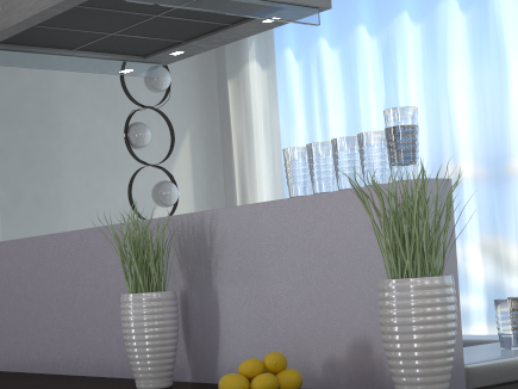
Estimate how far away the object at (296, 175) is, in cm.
251.5
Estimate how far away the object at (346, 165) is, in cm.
238.7
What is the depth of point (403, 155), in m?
2.224
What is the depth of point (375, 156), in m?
2.288
